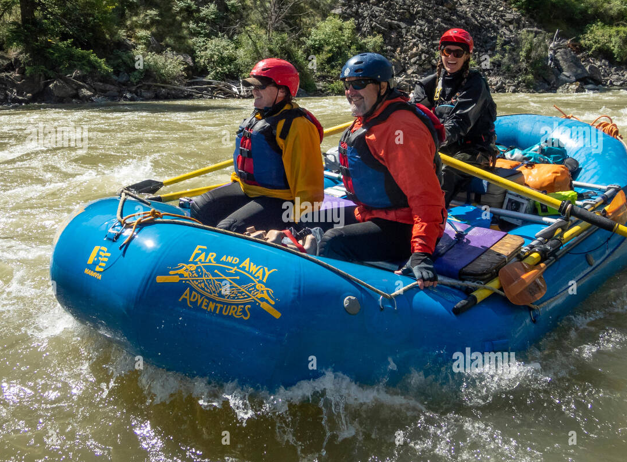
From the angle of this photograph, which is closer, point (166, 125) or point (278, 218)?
point (278, 218)

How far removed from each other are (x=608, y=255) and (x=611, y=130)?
6.82 ft

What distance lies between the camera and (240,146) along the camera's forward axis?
3.42m

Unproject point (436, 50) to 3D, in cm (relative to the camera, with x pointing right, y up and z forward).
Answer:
(425, 626, 1962)

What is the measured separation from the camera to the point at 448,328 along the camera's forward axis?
2825mm

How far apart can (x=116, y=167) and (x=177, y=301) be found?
5.48 meters

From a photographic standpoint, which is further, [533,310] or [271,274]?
[533,310]

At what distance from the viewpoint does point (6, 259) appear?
4.66m

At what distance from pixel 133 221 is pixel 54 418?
1090 mm

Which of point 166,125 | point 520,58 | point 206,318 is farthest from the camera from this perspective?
point 520,58

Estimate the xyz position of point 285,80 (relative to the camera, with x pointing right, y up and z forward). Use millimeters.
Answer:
(-162, 882, 3311)

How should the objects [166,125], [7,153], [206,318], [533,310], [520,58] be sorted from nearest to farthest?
[206,318] → [533,310] → [7,153] → [166,125] → [520,58]

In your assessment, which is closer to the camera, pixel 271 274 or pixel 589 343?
pixel 271 274

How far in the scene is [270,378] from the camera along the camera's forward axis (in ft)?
8.42

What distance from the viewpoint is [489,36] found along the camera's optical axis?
71.6 ft

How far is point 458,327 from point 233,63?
1547 cm

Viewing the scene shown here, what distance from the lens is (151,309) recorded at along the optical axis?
258 centimetres

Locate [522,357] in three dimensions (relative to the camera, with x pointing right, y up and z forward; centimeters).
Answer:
(120, -73, 323)

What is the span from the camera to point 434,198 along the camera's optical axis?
2851 millimetres

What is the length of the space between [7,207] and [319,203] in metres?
4.23

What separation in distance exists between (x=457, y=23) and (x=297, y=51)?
7247 millimetres

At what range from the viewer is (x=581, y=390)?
3.18m

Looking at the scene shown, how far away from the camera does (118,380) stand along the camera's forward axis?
313cm
